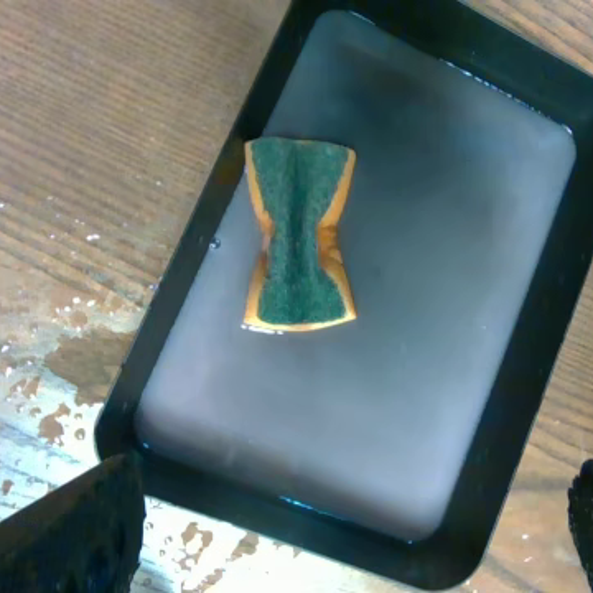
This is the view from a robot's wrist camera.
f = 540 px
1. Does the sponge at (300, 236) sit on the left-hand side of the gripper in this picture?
yes
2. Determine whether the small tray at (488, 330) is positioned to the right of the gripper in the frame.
yes
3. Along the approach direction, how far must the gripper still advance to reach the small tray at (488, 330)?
18.9 cm
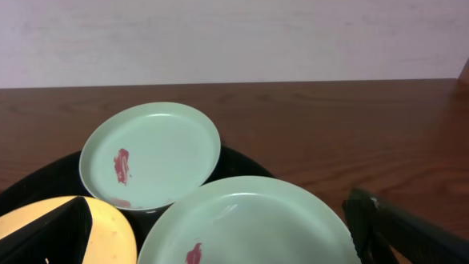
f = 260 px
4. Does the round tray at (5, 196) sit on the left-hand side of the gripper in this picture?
yes
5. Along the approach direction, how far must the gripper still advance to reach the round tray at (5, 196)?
16.6 cm
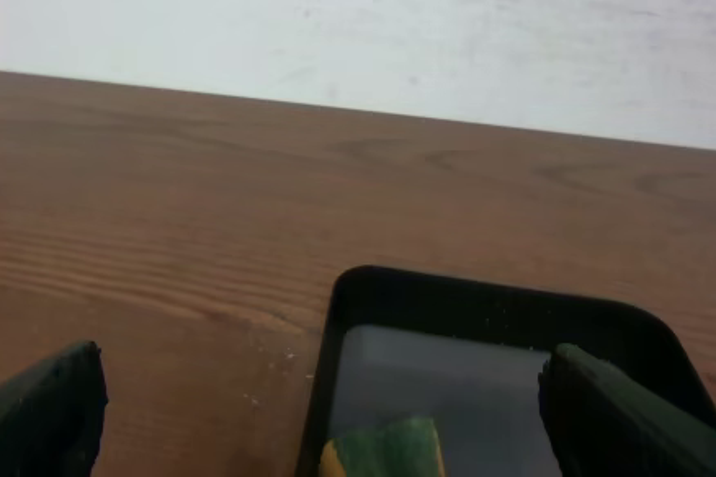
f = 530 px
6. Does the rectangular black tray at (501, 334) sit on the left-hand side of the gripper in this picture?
no
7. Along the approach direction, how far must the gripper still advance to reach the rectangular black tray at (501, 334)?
17.4 cm
